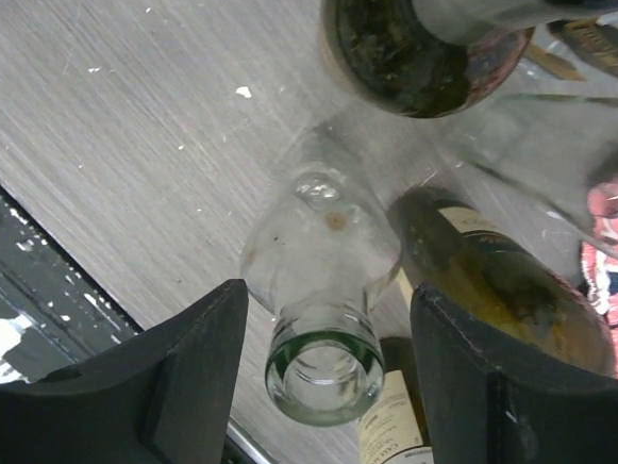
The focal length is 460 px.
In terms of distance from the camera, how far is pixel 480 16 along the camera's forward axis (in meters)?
0.090

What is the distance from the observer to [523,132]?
343 millimetres

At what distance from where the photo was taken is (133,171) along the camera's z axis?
35.6cm

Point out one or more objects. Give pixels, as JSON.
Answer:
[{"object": "clear wine bottle", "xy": [320, 244]}]

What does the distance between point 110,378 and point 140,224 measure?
1.035 feet

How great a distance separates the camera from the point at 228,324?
0.403 ft

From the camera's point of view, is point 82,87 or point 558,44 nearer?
point 558,44

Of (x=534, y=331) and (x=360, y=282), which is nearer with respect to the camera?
(x=360, y=282)

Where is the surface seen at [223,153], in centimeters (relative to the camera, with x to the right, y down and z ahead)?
(-6.3, -5.9, 35.1)

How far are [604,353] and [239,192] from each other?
0.867 feet

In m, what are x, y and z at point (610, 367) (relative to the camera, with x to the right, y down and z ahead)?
(0.119, 0.053, 0.173)

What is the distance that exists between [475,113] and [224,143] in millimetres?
190

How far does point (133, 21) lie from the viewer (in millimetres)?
323

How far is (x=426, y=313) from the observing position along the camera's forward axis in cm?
11.8

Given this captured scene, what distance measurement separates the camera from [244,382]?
16.31 inches

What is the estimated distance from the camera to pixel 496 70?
0.149 metres

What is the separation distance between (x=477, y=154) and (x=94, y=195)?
297 mm

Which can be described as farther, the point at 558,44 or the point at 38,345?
the point at 38,345
